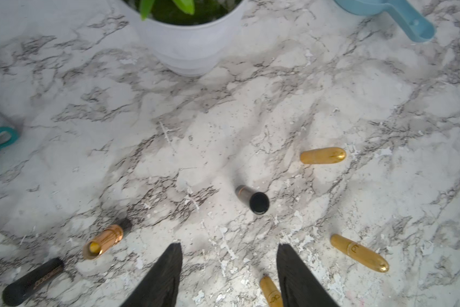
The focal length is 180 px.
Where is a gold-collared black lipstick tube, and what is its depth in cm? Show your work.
Position in the image: (26, 286)
Opposite edges: (27, 273), (38, 289)
Size in pixels = √((38 - 27)² + (289 - 273)²) = 19 px
Actual size ≈ 1.8 cm
Distance = focal length · actual size / size in pixels = 180 · 1.8 / 19 = 17.1 cm
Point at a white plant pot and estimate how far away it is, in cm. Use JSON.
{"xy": [188, 47], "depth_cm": 16.1}
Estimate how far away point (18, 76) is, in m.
0.223
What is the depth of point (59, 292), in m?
0.208
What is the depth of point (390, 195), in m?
0.280
